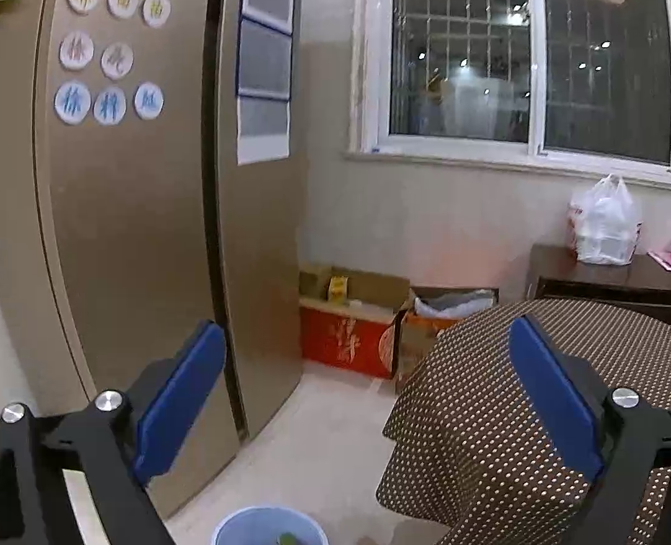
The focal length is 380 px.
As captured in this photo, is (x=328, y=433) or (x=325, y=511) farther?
(x=328, y=433)

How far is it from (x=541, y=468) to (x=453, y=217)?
128.5cm

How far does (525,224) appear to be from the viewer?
140.0 centimetres

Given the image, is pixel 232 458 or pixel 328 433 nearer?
pixel 232 458

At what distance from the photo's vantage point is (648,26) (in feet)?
3.144

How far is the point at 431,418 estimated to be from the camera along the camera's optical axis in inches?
18.66

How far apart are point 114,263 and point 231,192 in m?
0.402

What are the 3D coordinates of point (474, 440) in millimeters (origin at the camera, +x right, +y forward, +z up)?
(159, 408, -207)

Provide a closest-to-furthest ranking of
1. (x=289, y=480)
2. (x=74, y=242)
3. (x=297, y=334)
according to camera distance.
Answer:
(x=74, y=242) → (x=289, y=480) → (x=297, y=334)

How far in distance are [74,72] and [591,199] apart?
153.0 centimetres

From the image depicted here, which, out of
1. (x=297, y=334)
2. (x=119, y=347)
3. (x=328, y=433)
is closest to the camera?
(x=119, y=347)

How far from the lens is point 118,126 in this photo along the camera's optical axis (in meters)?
0.624

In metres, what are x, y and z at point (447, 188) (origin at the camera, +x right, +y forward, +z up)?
(0.457, 1.492, 0.337)

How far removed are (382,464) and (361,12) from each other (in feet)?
5.857

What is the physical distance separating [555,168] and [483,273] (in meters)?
0.531

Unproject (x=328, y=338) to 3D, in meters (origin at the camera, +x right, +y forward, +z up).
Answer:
(-0.034, 1.692, -0.296)

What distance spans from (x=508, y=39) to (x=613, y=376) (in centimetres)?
144.9

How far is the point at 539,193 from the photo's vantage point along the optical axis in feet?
4.397

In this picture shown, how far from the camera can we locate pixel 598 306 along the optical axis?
0.696m

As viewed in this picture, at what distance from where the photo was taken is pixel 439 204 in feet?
5.011

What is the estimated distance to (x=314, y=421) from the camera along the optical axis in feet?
4.577

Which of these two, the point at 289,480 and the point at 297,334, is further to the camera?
the point at 297,334

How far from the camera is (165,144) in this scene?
29.42 inches
